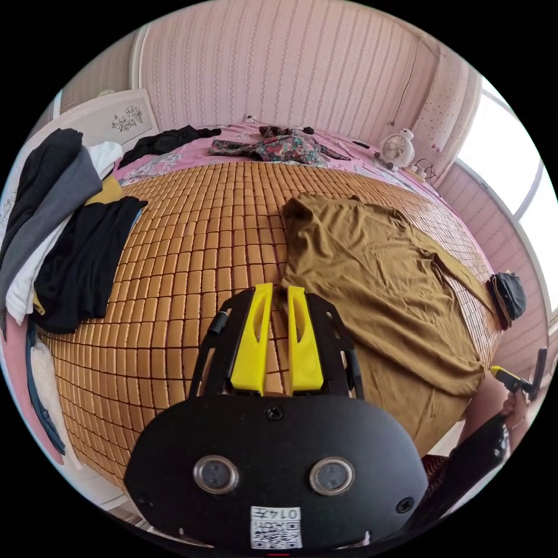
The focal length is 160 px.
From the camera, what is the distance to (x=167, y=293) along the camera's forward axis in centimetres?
20.1

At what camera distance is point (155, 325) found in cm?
17.5

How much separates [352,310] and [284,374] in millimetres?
128

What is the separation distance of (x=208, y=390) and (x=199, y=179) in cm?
48.5

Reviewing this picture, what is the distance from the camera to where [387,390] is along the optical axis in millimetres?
165

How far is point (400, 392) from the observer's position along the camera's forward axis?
16.0cm

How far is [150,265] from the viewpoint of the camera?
0.218 metres

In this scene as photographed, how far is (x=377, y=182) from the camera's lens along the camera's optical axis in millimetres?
507

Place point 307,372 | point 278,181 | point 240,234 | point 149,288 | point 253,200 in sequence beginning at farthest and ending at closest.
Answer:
1. point 278,181
2. point 253,200
3. point 240,234
4. point 149,288
5. point 307,372

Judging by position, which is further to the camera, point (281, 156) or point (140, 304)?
point (281, 156)

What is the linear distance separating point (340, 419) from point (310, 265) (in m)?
0.224

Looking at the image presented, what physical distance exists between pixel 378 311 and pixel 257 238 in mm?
227

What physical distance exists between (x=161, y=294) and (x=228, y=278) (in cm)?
10.4

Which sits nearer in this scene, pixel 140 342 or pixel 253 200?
pixel 140 342

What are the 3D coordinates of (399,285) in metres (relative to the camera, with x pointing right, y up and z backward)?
(0.225, -0.001, -0.262)

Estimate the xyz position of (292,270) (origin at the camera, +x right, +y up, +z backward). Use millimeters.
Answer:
(18, 21, -242)

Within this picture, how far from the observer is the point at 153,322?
7.00 inches

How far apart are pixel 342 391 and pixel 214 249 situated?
0.819 ft

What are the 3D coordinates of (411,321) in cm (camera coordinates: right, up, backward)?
(21.5, -6.1, -21.2)

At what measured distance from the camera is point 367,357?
7.40 inches

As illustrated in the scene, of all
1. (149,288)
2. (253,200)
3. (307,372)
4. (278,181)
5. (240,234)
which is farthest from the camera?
(278,181)

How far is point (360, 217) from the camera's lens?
333mm
